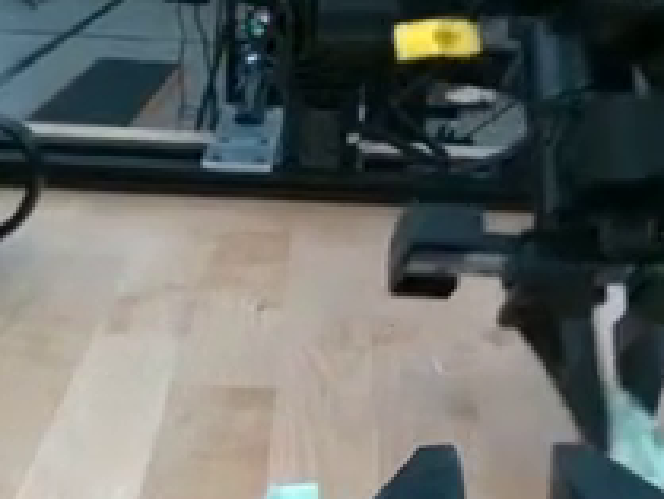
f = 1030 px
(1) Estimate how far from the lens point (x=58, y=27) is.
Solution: Estimated at 436.3 centimetres.
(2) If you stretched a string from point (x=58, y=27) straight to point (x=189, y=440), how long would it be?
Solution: Looks like 418.1 centimetres.
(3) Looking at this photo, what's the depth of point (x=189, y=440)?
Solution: 44.1 centimetres, roughly.
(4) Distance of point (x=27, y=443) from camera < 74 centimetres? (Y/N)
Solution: Y.
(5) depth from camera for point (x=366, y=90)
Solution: 75.4 centimetres.
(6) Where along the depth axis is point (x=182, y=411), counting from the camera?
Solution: 46.0 centimetres, roughly.
